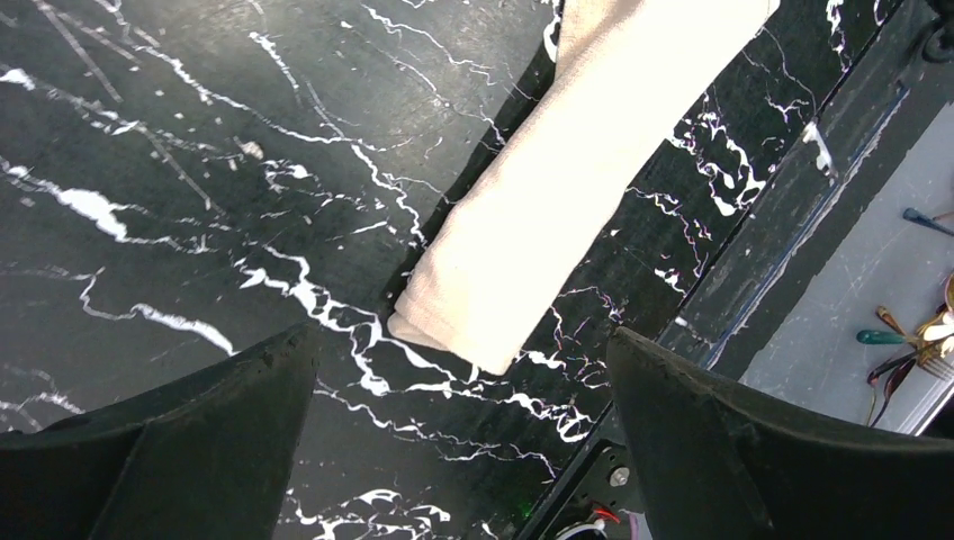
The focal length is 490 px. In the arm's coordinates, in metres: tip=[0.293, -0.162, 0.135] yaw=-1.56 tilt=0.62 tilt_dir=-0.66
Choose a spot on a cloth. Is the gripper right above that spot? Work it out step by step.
Cloth: at (644, 51)
Going straight down, the gripper lands at: (368, 225)
Error right in the picture ≈ 0.126 m
Error up in the picture ≈ 0.083 m
Picture right, in the arm's axes = (cos(yaw), sin(yaw)) = (cos(-1.56), sin(-1.56)) = (0.011, -1.000)
Picture up, in the arm's axes = (-sin(yaw), cos(yaw)) = (1.000, 0.011)
Move = error right * picture right + error up * picture up = 0.126 * (0.011, -1.000) + 0.083 * (1.000, 0.011) = (0.084, -0.125) m
Goal = tip + move = (0.293, -0.162) + (0.084, -0.125) = (0.377, -0.287) m
Length of the move = sqrt(0.084^2 + (-0.125)^2) = 0.151 m
Lined up (within 0.02 m)? 0.151 >= 0.02, so no
